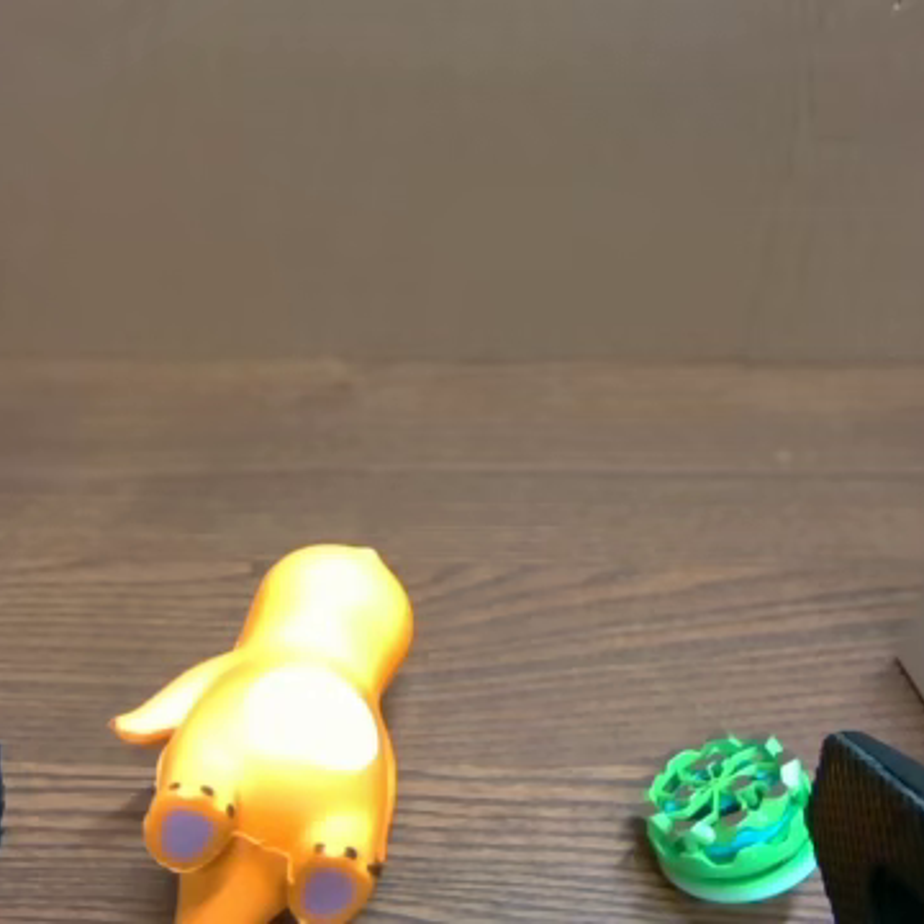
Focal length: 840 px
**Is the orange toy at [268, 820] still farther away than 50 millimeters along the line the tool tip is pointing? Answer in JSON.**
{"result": true}

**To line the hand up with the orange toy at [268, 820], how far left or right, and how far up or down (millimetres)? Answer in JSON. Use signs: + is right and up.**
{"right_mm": -37, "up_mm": -107}

